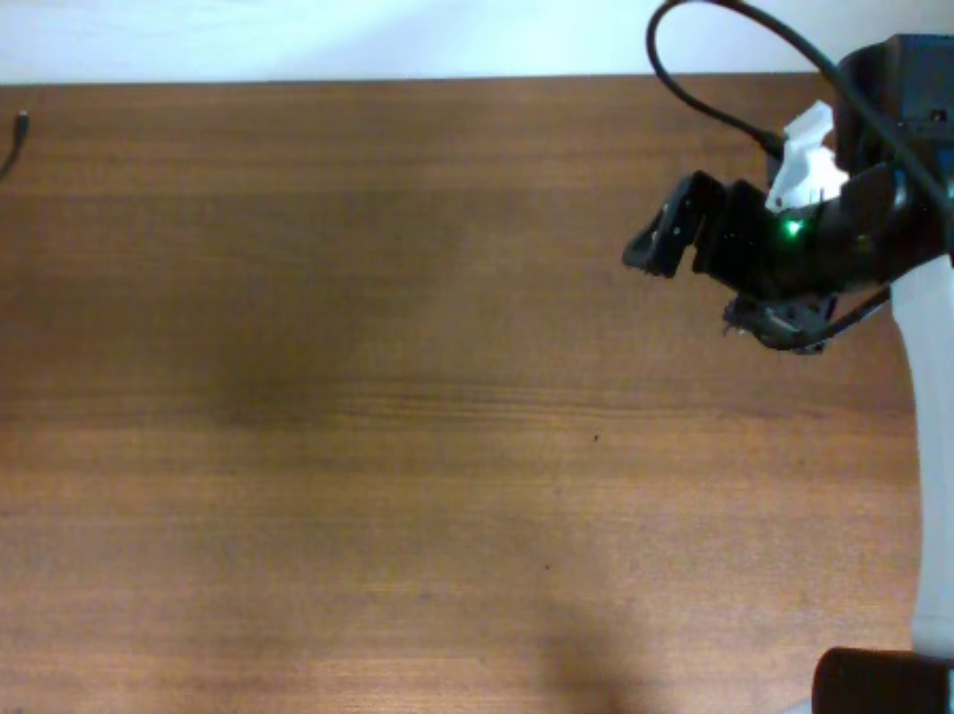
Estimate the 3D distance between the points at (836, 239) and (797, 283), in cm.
4.3
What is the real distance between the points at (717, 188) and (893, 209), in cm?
17.9
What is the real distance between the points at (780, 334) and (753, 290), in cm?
5.1
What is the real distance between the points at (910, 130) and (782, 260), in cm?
10.1
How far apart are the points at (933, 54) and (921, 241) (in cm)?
12.4
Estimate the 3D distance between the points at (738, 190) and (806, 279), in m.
0.074
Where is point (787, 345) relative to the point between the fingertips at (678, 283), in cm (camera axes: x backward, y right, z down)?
5.8, 5.2, 4.7
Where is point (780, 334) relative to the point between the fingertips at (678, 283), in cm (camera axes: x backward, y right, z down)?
7.1, 4.2, 4.1
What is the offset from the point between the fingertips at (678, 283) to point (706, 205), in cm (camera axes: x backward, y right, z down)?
8.4, -1.2, -4.2
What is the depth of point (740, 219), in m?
0.603
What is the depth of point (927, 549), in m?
0.448
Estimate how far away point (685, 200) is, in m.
0.615
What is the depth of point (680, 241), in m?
0.616
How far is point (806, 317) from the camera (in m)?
0.616
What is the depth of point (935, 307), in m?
0.441
